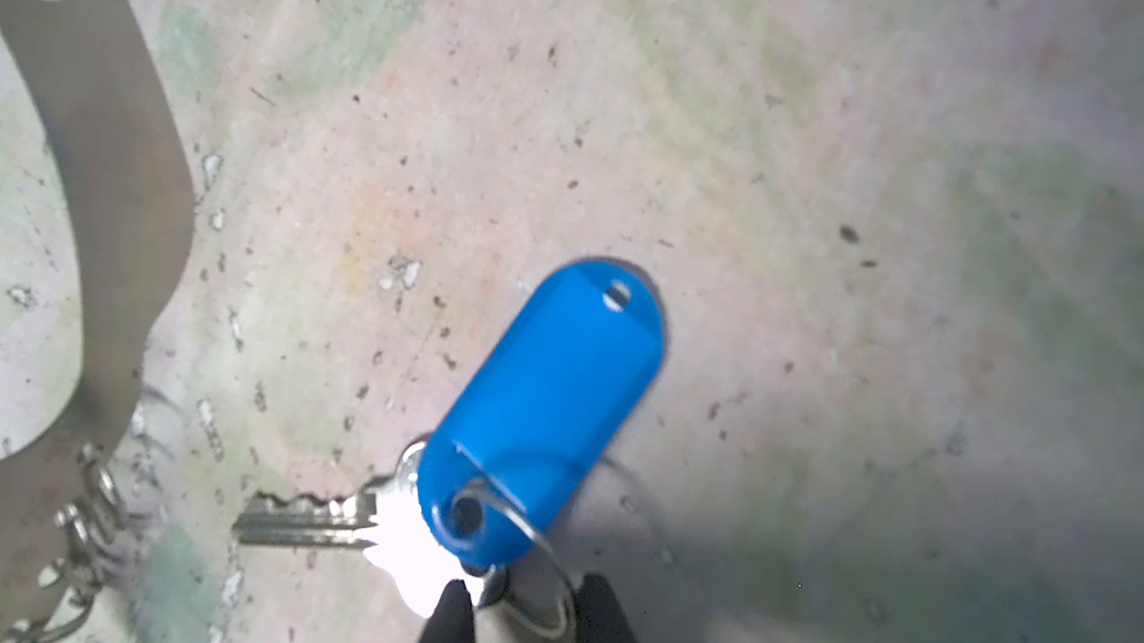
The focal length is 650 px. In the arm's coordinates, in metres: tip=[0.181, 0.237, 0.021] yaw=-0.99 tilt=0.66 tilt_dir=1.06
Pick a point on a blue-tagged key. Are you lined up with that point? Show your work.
Blue-tagged key: at (542, 416)
Going straight down, the gripper lands at: (510, 612)
Error right in the image ~ 0.005 m
Error up in the image ~ 0.026 m
Image right, in the arm's axes = (cos(yaw), sin(yaw)) = (cos(-0.99), sin(-0.99)) = (0.549, -0.836)
Image up, in the arm's axes = (-sin(yaw), cos(yaw)) = (0.836, 0.549)
Move = error right * image right + error up * image up = 0.005 * (0.549, -0.836) + 0.026 * (0.836, 0.549) = (0.024, 0.010) m
Target = tip + move = (0.181, 0.237) + (0.024, 0.010) = (0.205, 0.247) m
Distance to move = sqrt(0.024**2 + 0.010**2) = 0.026 m
Lined up (within 0.02 m)? 0.026 >= 0.02, so no
